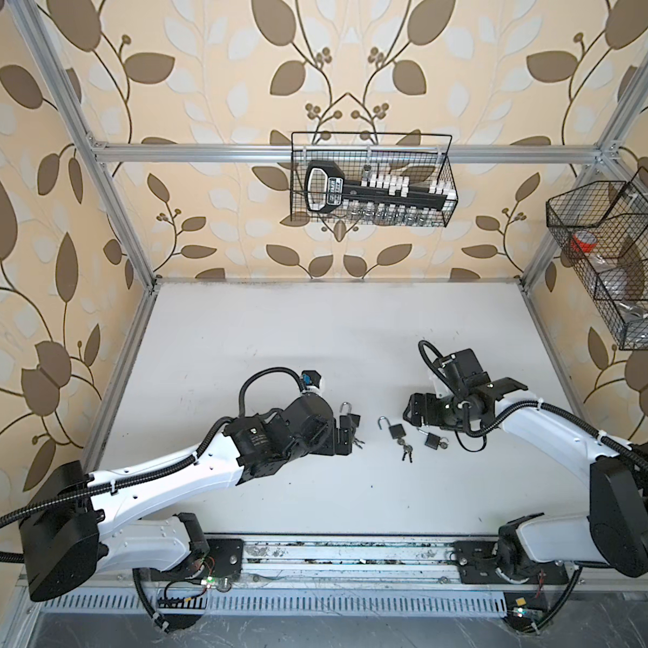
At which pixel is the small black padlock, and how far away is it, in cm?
(397, 431), 91.6 cm
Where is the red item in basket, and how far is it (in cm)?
(582, 241), 89.6 cm
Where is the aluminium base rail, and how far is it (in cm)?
(279, 577), 73.9 cm
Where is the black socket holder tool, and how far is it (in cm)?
(387, 198), 83.3 cm
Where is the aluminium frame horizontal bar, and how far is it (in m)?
(103, 153), 0.929 m
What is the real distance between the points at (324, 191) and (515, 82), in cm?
45.6
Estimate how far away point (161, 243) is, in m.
1.17
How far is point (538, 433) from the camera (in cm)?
55.3
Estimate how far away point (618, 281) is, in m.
0.81
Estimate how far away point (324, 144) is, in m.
0.93
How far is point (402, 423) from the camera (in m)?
0.93
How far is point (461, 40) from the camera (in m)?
0.78
